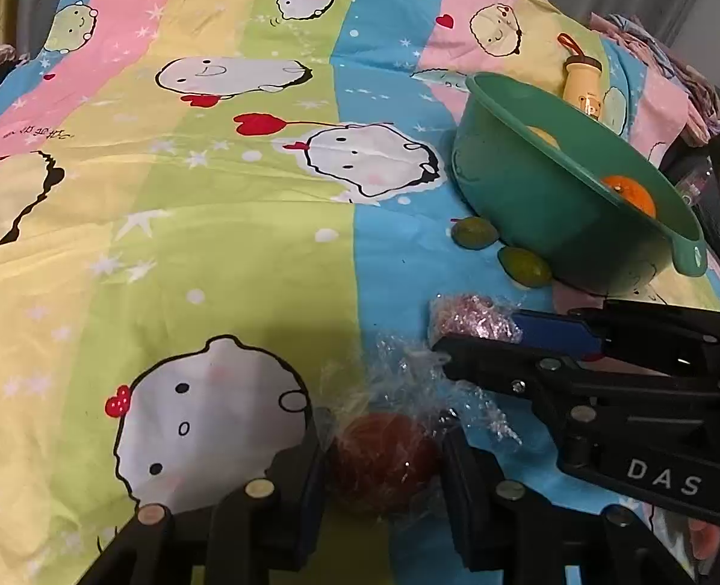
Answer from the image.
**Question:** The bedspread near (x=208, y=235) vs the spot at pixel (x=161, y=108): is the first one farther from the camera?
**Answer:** no

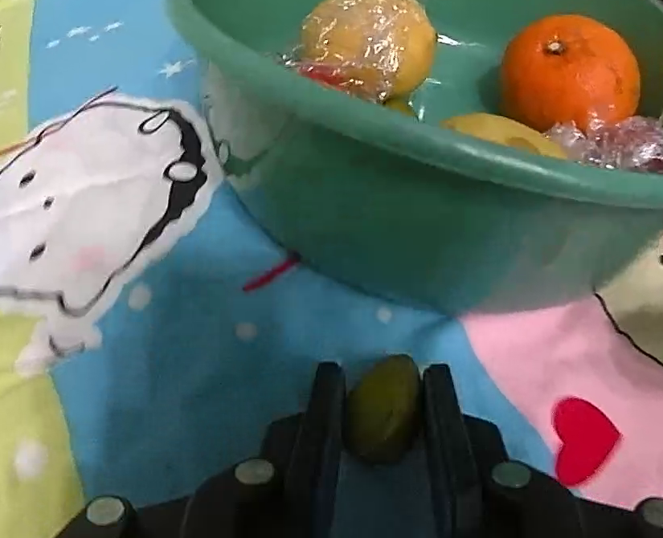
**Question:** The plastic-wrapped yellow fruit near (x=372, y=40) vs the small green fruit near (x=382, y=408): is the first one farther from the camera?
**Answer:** yes

